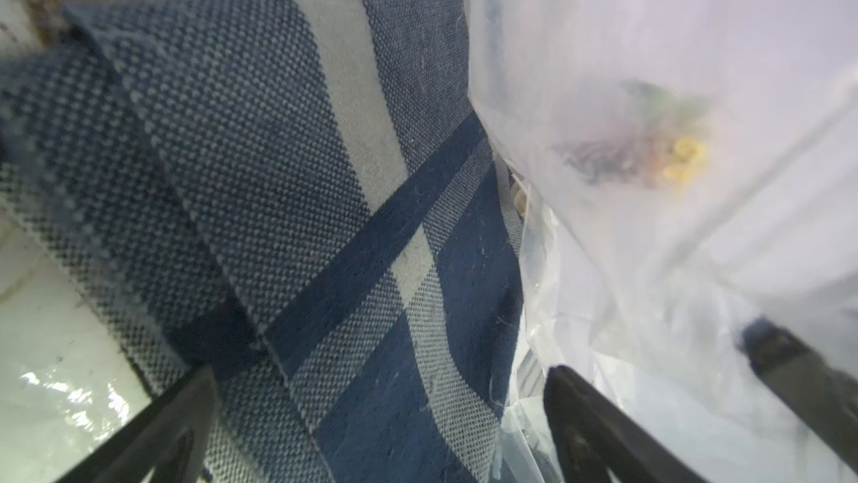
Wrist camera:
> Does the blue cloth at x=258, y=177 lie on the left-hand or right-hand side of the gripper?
left
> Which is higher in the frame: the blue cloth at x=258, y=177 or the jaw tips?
the blue cloth at x=258, y=177
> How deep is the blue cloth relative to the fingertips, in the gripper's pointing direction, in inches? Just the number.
1.1
